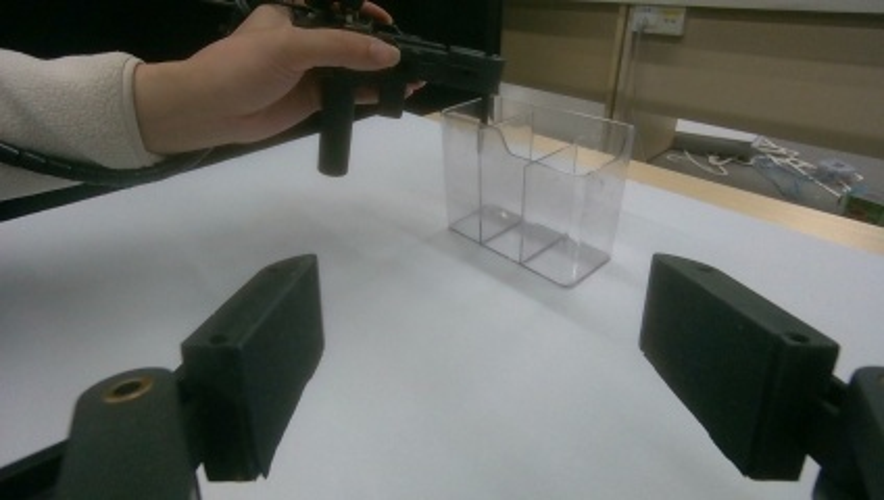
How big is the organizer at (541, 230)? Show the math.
True size ~ 13.3 cm
Opposite edges: (445, 173), (621, 209)
Size in pixels = sqrt((621 - 445)**2 + (209 - 173)**2) = 180 px
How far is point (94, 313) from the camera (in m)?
0.316
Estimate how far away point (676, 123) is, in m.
2.111
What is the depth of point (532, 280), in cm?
32.6
